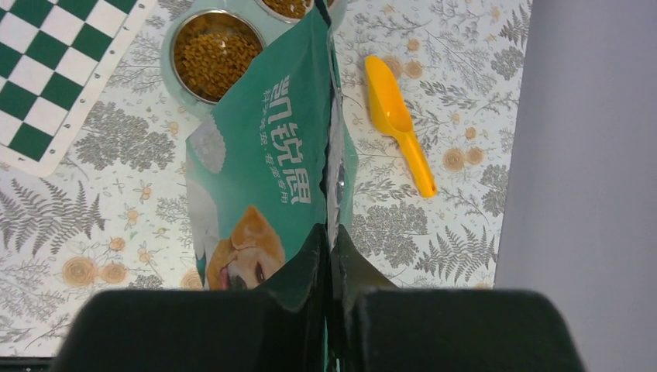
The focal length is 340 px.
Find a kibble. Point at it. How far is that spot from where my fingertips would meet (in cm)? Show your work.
Where the fingertips would meet: at (329, 231), depth ≈ 14.9 cm
Kibble: at (215, 53), depth ≈ 44.1 cm
Forward = object depth - fingertip depth = 44.1 - 14.9 = 29.2 cm
Right of the fingertips ≈ -15.3 cm
Down from the fingertips ≈ -19.8 cm
Straight-line distance = sqrt(forward^2 + right^2 + down^2) = sqrt(29.2^2 + (-15.3)^2 + (-19.8)^2) = 38.5 cm
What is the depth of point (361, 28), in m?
0.51
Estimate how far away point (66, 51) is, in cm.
42.4
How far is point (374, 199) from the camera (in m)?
0.53
